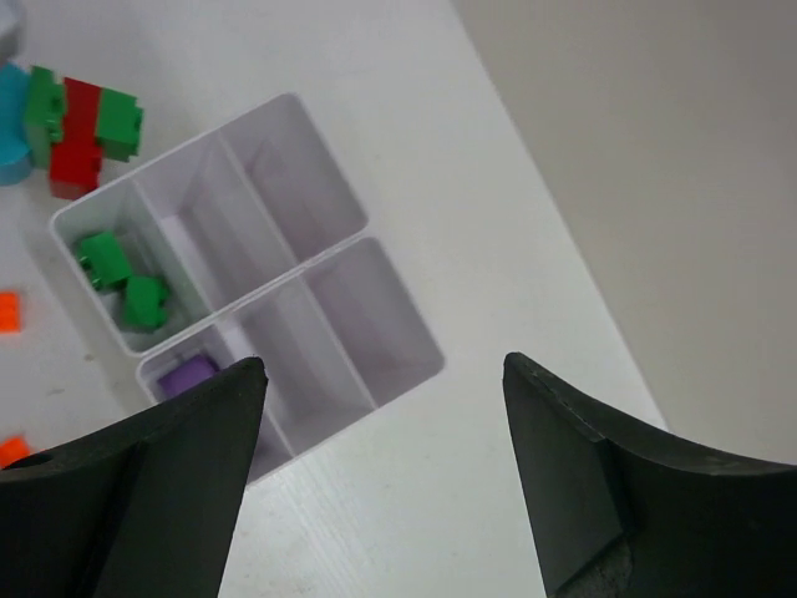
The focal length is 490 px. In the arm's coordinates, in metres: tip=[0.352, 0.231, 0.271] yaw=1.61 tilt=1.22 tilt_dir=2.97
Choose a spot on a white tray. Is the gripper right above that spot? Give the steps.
White tray: at (247, 218)
Spot straight below the gripper: (228, 417)
Error right in the picture ≈ -0.016 m, ignoring height (the point only appears right of the landing spot because of the viewpoint)
Error up in the picture ≈ 0.115 m
Picture right, in the arm's axes = (cos(yaw), sin(yaw)) = (cos(1.61), sin(1.61)) = (-0.039, 0.999)
Picture up, in the arm's axes = (-sin(yaw), cos(yaw)) = (-0.999, -0.039)
Move = error right × picture right + error up × picture up = -0.016 × (-0.039, 0.999) + 0.115 × (-0.999, -0.039) = (-0.114, -0.020) m
Goal = tip + move = (0.352, 0.231) + (-0.114, -0.020) = (0.238, 0.211) m
Distance to move = √((-0.114)² + (-0.020)²) = 0.116 m
Lined up (within 0.02 m)? 0.116 ≥ 0.02, so no
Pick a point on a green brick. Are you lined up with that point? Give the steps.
Green brick: at (117, 131)
Spot straight below the gripper: (228, 417)
Error right in the picture ≈ -0.094 m
Error up in the picture ≈ 0.160 m
Picture right, in the arm's axes = (cos(yaw), sin(yaw)) = (cos(1.61), sin(1.61)) = (-0.039, 0.999)
Picture up, in the arm's axes = (-sin(yaw), cos(yaw)) = (-0.999, -0.039)
Move = error right × picture right + error up × picture up = -0.094 × (-0.039, 0.999) + 0.160 × (-0.999, -0.039) = (-0.156, -0.100) m
Goal = tip + move = (0.352, 0.231) + (-0.156, -0.100) = (0.196, 0.131) m
Distance to move = √((-0.156)² + (-0.100)²) = 0.185 m
Lined up (within 0.02 m)? 0.185 ≥ 0.02, so no
